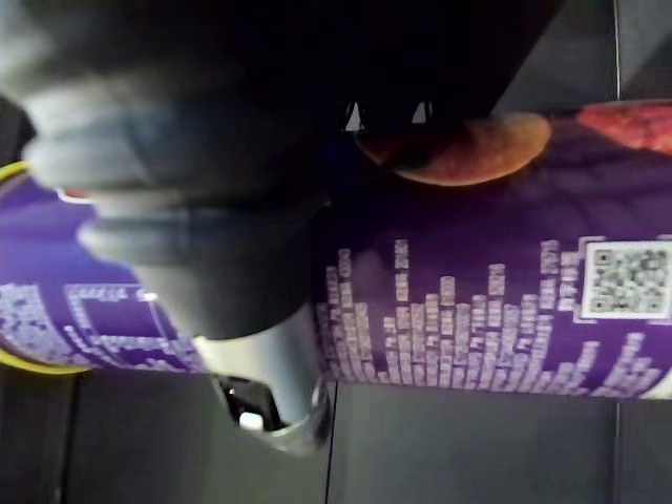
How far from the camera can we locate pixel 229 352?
65mm

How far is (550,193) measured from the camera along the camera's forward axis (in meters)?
0.067

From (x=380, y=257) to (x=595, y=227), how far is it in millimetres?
43

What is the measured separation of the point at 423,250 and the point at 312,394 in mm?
42

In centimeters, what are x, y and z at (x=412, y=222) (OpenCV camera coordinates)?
(1.9, -1.0, 7.1)

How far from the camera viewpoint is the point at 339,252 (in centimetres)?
7.3

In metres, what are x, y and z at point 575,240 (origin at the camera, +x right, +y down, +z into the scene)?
(0.050, -0.005, 0.065)

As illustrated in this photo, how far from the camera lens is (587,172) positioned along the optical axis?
0.067 meters

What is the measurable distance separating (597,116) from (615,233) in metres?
0.032

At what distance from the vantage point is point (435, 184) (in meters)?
0.072

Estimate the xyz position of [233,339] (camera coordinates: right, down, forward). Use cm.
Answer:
(-1.9, 1.5, 6.3)

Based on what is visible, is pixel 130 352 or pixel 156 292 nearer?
pixel 156 292

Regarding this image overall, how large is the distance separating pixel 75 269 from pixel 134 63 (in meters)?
0.068

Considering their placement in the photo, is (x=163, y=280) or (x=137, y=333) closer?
(x=163, y=280)

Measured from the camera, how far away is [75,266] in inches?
3.29

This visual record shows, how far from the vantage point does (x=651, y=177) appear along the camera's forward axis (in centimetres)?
6.4

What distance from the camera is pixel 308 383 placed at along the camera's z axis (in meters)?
0.073

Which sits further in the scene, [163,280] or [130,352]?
[130,352]

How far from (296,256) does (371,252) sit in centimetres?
2.0

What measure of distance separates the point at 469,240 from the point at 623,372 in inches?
1.70

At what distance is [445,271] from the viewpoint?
0.069 m
